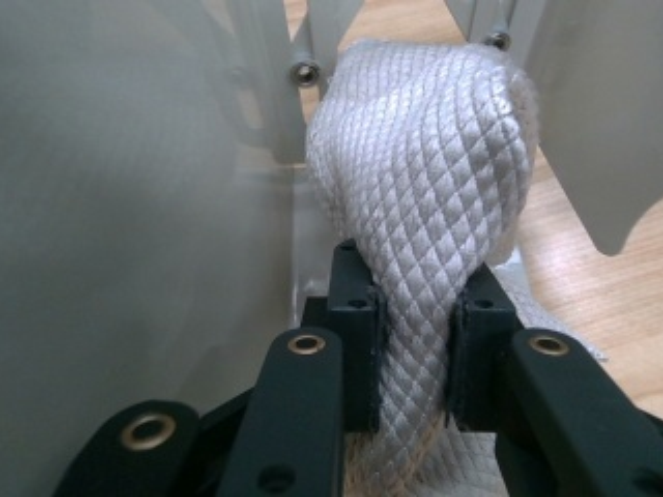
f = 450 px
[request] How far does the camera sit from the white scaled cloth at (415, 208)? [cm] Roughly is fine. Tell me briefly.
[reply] Roughly 8 cm from the viewpoint.
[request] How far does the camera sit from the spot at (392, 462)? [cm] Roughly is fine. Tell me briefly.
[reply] Roughly 8 cm from the viewpoint.
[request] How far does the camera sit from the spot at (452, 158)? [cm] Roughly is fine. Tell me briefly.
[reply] Roughly 8 cm from the viewpoint.
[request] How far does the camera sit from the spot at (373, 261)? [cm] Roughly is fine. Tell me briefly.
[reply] Roughly 9 cm from the viewpoint.
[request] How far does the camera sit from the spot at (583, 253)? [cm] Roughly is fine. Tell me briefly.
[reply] Roughly 16 cm from the viewpoint.
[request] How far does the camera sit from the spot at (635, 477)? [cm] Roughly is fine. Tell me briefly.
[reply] Roughly 5 cm from the viewpoint.
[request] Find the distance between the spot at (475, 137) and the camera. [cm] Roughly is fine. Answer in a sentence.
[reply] The depth is 8 cm.
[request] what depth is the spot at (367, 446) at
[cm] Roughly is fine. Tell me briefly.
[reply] About 8 cm.
